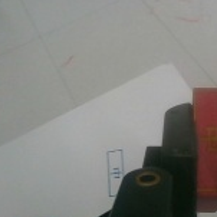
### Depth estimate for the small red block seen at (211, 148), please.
About 8.8 cm

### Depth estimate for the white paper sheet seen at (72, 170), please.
About 20.8 cm

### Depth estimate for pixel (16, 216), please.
About 20.2 cm

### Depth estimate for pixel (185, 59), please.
About 23.0 cm

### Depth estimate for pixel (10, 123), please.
About 24.2 cm

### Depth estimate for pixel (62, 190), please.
About 20.2 cm

